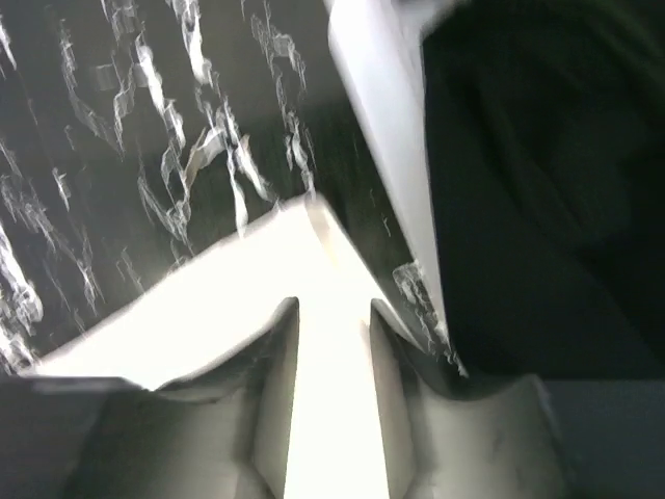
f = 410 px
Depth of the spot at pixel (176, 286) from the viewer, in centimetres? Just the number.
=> 27.8
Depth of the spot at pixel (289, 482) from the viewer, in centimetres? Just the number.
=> 30.3
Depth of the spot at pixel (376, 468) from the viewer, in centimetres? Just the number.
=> 28.4
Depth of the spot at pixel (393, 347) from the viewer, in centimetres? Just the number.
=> 9.6
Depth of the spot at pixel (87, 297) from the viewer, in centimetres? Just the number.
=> 29.8
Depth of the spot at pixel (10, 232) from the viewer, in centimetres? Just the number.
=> 29.7
